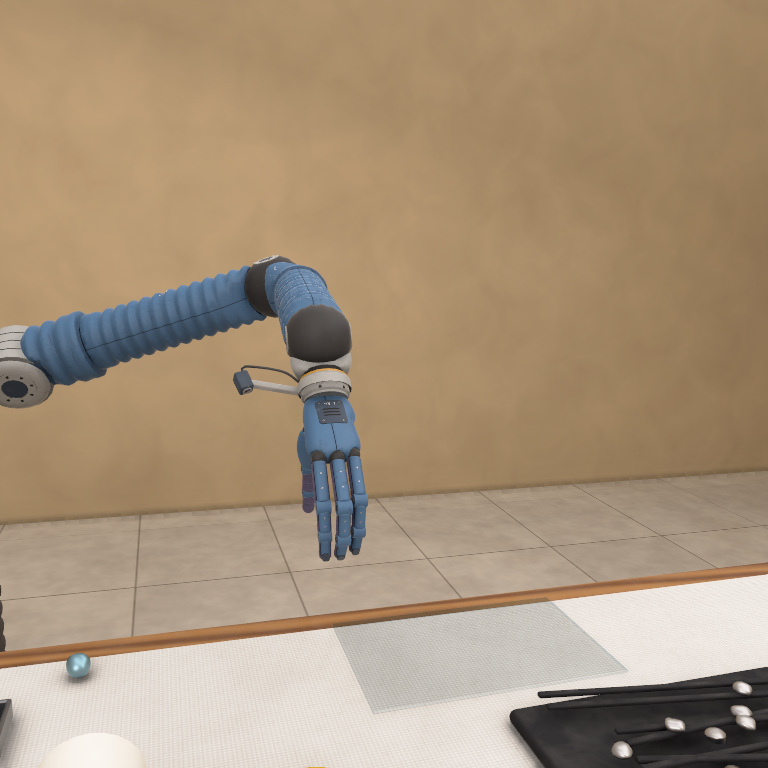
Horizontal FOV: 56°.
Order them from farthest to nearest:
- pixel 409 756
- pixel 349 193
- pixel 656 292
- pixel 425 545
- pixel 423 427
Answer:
1. pixel 656 292
2. pixel 423 427
3. pixel 349 193
4. pixel 425 545
5. pixel 409 756

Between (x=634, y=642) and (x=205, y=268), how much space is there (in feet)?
9.262

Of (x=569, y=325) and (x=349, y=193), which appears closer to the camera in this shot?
(x=349, y=193)

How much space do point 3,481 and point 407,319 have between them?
207.6 cm

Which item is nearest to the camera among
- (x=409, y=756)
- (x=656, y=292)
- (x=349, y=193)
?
(x=409, y=756)

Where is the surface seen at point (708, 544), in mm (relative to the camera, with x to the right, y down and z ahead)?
(1523, 753, 3413)

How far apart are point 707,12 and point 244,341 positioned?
3.076 metres

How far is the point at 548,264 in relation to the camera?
3.958m

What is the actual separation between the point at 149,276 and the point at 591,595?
2673 millimetres

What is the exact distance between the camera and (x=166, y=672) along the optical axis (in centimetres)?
94.8

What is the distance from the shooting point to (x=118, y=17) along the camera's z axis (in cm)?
314.7

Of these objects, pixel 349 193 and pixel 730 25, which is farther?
pixel 730 25

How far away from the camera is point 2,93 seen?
120.91 inches

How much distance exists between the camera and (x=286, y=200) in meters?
3.491

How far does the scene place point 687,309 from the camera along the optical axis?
427.4 centimetres

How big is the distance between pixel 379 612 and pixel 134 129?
275.6cm

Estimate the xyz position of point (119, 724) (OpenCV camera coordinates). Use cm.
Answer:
(-30.7, 39.5, 84.3)

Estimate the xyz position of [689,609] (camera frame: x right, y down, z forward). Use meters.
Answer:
(0.490, 0.362, 1.167)

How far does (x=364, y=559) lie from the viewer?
3.124 meters

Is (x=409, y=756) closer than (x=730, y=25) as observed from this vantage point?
Yes

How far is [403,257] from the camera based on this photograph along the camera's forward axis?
12.178 ft

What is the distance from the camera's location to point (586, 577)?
3.017 metres

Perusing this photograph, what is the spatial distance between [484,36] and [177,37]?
1.488 meters
